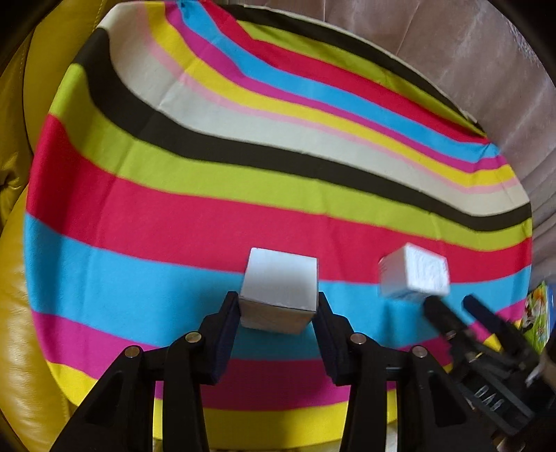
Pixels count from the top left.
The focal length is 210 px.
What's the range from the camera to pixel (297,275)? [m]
Roughly 0.111 m
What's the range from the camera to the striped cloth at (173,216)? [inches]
Roughly 6.5 in
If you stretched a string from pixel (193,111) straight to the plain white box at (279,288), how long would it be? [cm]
Roughly 22.6 cm
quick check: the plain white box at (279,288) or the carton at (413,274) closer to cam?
The plain white box
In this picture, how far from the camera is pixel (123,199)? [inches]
Roughly 5.9 in
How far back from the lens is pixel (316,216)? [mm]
Roughly 198 mm
